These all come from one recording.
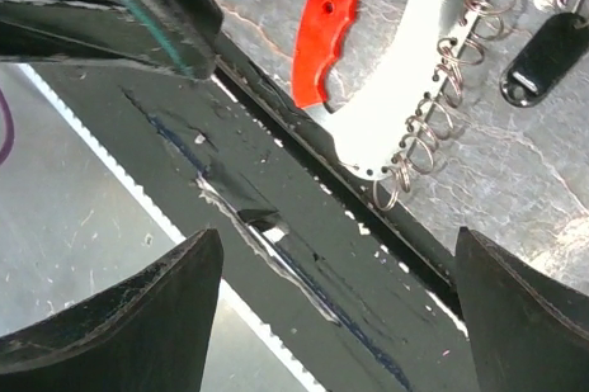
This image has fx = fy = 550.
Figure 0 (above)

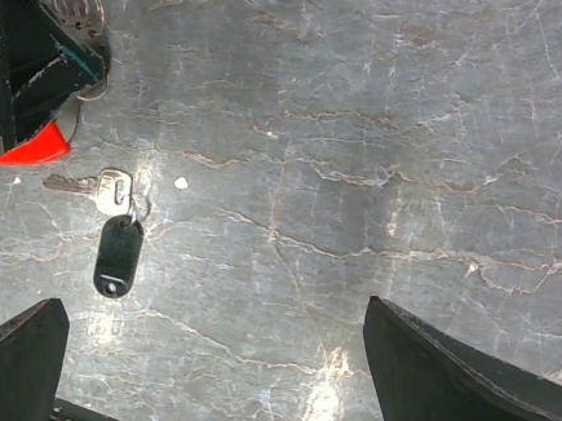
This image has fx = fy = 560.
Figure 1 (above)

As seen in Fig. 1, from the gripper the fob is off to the left.
